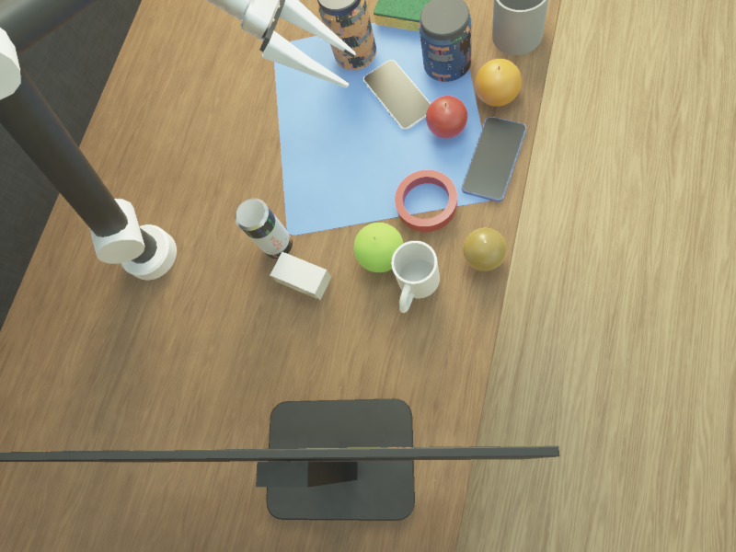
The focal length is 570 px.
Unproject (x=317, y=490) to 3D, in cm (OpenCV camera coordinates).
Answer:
(-7.3, 31.4, 83.9)

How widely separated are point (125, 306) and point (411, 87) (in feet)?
2.082

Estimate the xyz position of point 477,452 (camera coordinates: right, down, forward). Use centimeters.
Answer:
(8.6, 13.8, 44.9)

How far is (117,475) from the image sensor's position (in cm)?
90.8

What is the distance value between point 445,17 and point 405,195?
28.9 centimetres

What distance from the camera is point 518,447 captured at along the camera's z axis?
0.445 meters

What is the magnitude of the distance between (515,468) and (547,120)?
3.856 ft

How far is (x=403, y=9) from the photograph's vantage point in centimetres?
105.2

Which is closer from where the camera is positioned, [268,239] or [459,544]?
[268,239]

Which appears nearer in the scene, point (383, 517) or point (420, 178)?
point (383, 517)

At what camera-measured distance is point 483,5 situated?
106.5 centimetres

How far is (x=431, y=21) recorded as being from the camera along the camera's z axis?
3.030 feet

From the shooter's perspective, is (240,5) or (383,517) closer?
(240,5)

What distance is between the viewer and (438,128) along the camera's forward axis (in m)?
0.947

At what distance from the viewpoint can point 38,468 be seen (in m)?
0.934

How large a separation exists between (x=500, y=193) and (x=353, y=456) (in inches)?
23.34

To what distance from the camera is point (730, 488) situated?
157.8cm
